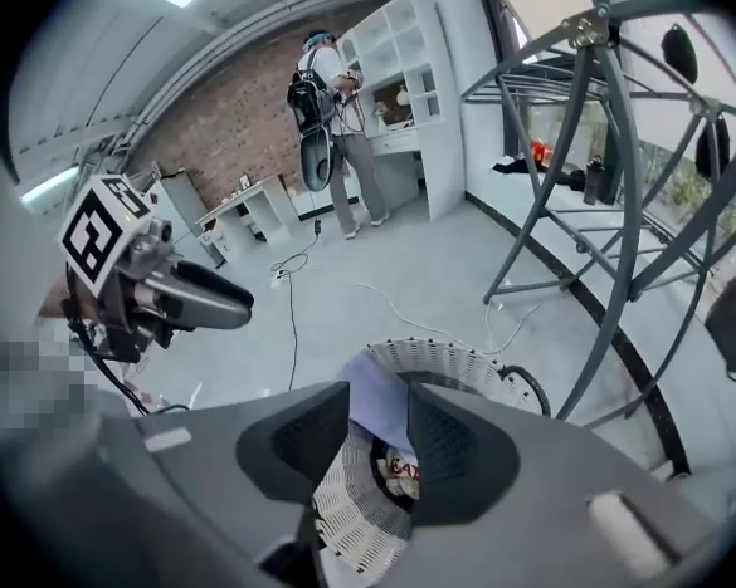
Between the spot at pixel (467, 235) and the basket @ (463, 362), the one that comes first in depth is the basket @ (463, 362).
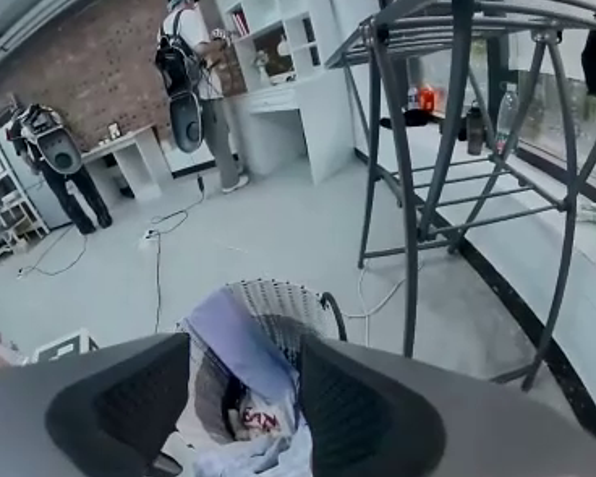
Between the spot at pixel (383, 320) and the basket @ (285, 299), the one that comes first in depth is the basket @ (285, 299).
